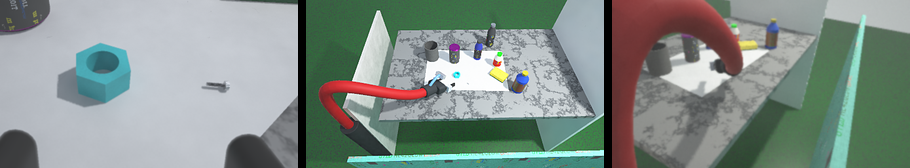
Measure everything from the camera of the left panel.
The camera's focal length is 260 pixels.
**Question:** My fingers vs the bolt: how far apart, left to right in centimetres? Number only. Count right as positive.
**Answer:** 7.1

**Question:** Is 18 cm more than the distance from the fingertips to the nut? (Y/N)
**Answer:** Y

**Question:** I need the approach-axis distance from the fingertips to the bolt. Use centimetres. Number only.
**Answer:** 10.6

